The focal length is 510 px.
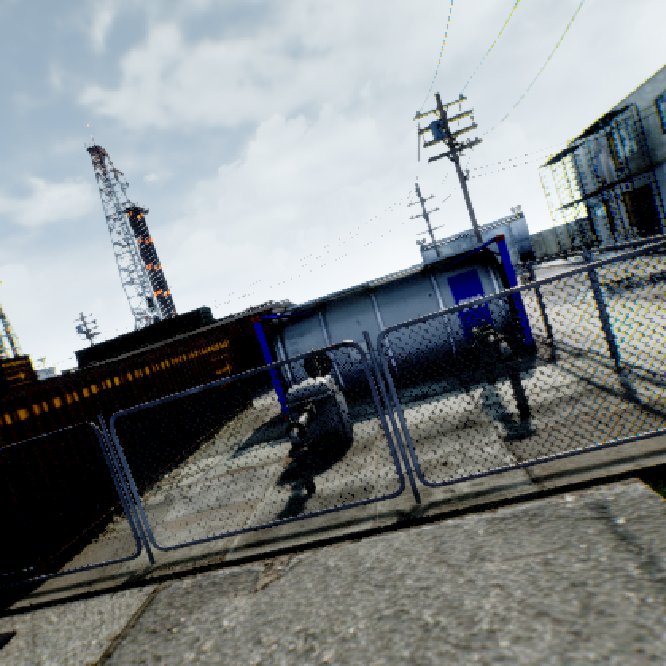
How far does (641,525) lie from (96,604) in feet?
16.1

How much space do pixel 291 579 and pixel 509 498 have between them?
9.04 ft

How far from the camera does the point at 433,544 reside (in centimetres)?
417

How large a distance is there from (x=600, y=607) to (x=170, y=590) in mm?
3660

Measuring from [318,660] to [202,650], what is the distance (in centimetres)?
101

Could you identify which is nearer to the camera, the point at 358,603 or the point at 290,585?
the point at 358,603

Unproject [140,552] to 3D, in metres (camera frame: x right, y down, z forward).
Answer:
(-2.71, 3.08, 6.73)

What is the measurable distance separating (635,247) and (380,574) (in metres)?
38.6

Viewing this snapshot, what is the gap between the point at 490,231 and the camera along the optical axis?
196ft

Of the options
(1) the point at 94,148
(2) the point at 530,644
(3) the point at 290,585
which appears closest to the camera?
(2) the point at 530,644

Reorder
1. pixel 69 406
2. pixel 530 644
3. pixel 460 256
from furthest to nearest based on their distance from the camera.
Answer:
pixel 460 256, pixel 69 406, pixel 530 644

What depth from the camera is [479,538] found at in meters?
4.08

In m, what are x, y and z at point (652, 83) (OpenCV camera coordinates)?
(19.59, -15.30, 34.46)

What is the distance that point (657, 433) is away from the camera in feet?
19.3

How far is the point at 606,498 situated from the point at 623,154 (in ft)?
136

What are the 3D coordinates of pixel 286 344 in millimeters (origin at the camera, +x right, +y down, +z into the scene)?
(-1359, 365, 14184)

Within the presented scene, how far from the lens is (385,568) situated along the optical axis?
13.2ft

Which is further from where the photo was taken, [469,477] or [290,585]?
[469,477]

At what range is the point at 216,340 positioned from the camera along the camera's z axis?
1782 centimetres

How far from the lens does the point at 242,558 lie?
6139mm

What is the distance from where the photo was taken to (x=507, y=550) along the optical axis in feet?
12.4

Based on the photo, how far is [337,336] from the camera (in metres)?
14.0

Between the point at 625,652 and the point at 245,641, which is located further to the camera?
the point at 245,641
